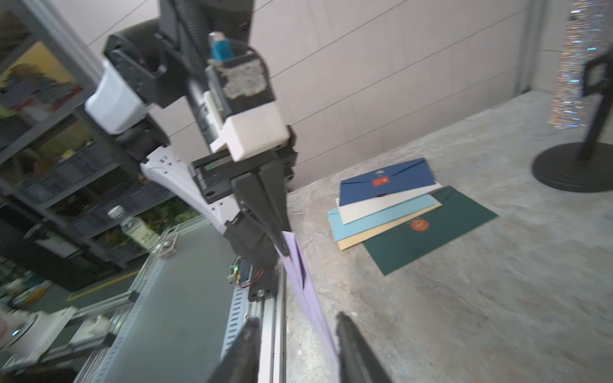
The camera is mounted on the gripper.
the light blue envelope near (382, 216) separation from fingertips = 44.0 centimetres
left or right the dark green envelope near (431, 232) = right
gripper advance to level with the dark green envelope near (431, 232) = 28.6 centimetres
